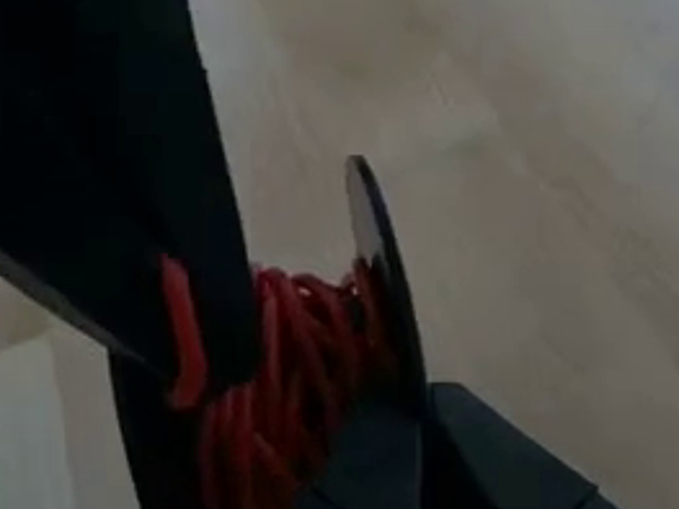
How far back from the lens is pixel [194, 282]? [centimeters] 8.2 centimeters
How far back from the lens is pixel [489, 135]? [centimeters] 22.4 centimeters
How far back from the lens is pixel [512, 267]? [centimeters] 19.6 centimeters
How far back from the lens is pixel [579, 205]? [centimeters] 20.4 centimeters
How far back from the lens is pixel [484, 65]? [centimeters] 24.1 centimeters
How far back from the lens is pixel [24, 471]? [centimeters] 18.8 centimeters
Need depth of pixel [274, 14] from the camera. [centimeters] 27.6 centimeters
